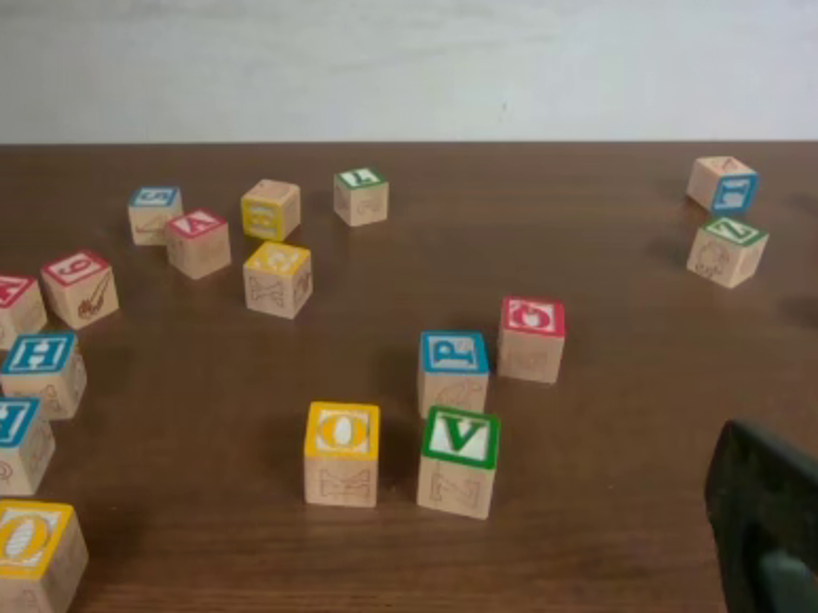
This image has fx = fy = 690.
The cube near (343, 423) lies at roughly 28.8 cm from the camera.
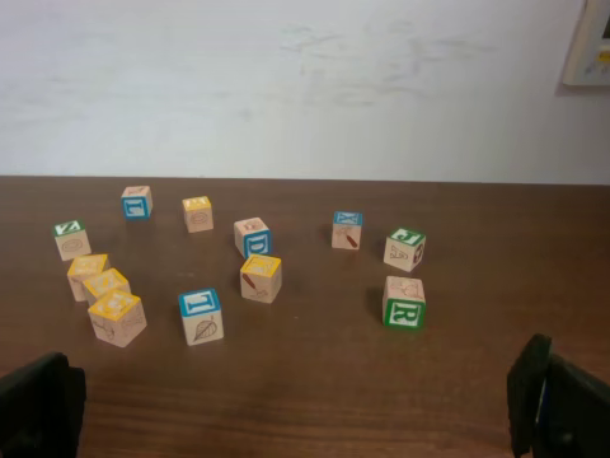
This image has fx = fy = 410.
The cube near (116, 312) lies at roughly 32.6 cm from the camera.
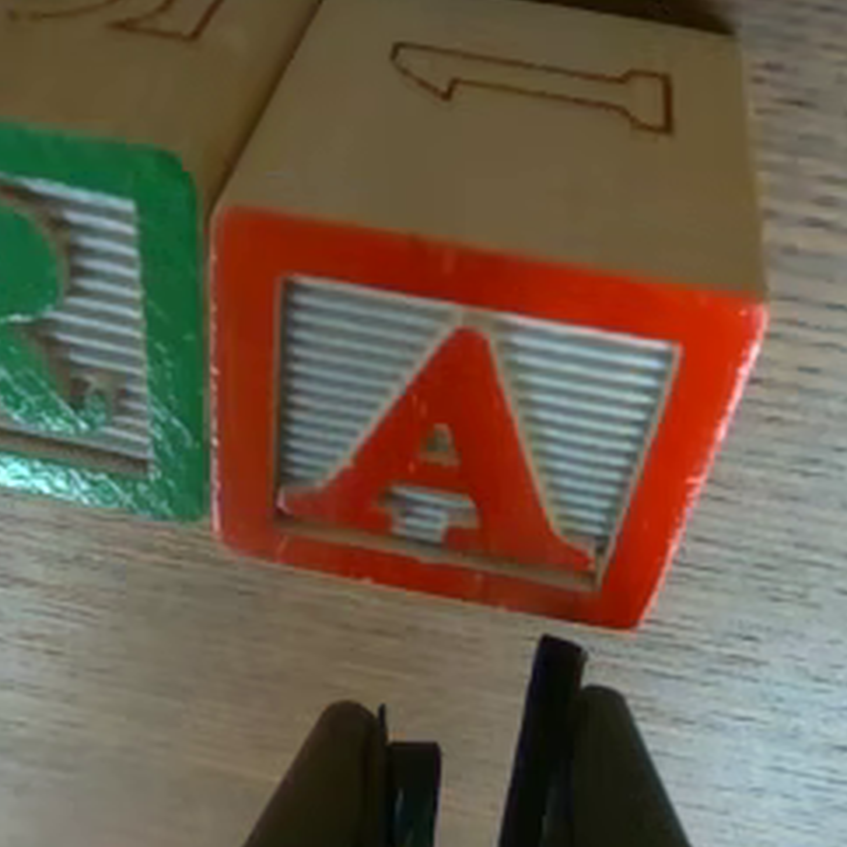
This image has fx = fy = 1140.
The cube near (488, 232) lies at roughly 5.5 cm from the camera.
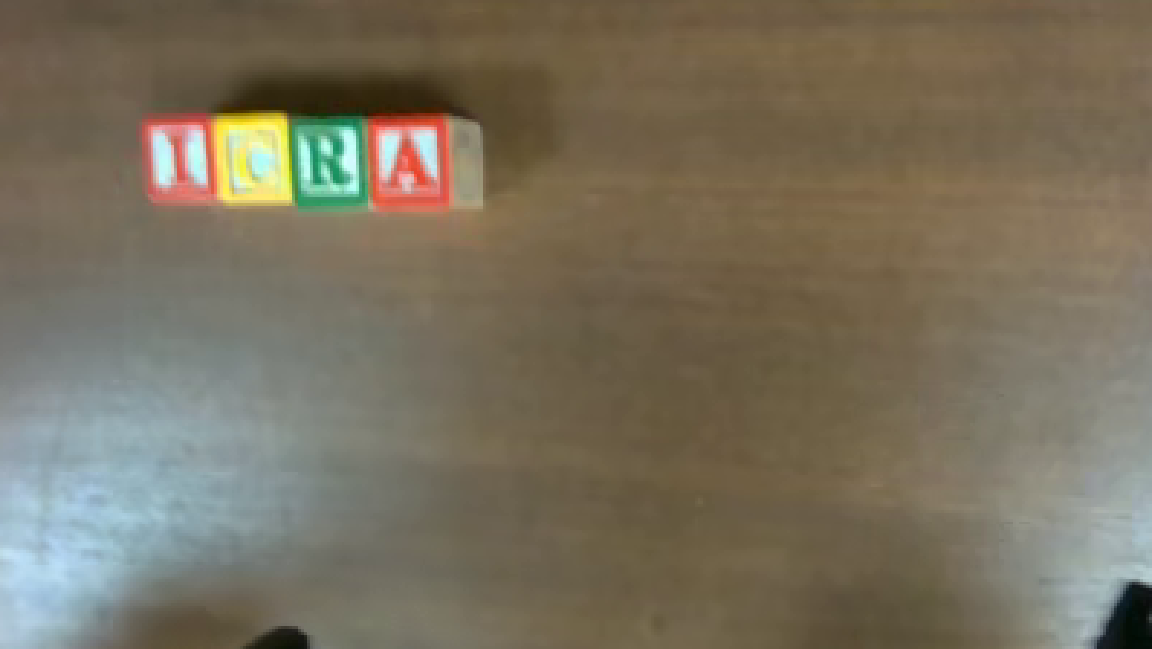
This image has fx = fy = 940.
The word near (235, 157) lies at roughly 33.5 cm from the camera.
